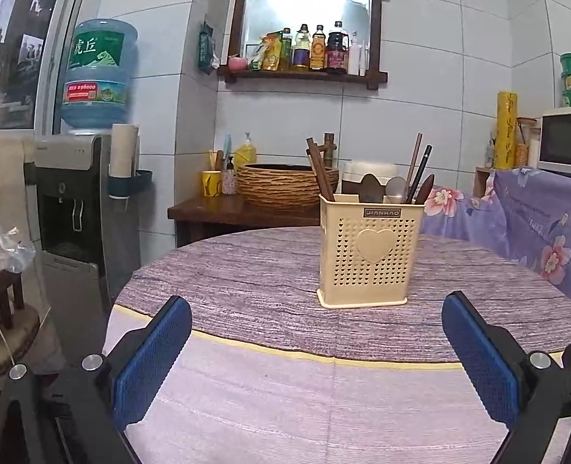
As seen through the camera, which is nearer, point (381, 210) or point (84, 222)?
point (381, 210)

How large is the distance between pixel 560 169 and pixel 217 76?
4.916 ft

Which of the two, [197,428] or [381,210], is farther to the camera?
[381,210]

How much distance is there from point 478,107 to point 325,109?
76.4cm

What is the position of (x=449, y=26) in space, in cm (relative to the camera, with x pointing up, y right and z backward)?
(100.3, 78.4, -112.9)

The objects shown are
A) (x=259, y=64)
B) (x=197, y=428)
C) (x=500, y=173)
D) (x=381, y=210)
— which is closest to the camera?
(x=197, y=428)

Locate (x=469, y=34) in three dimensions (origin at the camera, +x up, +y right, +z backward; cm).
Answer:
(97.6, 90.1, -112.1)

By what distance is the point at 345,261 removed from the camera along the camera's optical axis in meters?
0.416

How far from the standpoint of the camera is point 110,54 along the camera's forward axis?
0.798 metres

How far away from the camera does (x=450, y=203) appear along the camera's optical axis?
906mm

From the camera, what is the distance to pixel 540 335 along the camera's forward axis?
0.308 m

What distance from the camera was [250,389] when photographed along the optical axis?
27.2 centimetres

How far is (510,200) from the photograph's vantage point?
981 mm

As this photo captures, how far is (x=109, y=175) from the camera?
0.877m

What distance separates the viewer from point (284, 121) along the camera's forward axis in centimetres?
136.5

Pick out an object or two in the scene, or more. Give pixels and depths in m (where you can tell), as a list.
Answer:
- round table (265, 288): 0.489 m
- cream perforated utensil holder (370, 252): 0.413 m
- water dispenser (82, 191)
- woven basket (283, 184): 1.004 m

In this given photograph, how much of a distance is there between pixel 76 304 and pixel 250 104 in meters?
1.134

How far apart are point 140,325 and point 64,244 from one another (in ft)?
2.736
